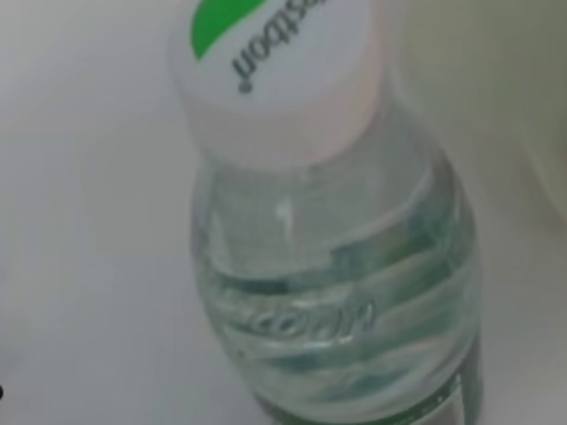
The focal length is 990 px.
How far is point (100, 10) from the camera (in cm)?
40.3
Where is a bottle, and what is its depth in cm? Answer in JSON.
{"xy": [335, 254], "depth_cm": 18.1}
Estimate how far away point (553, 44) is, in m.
0.334
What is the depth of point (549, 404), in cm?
29.1
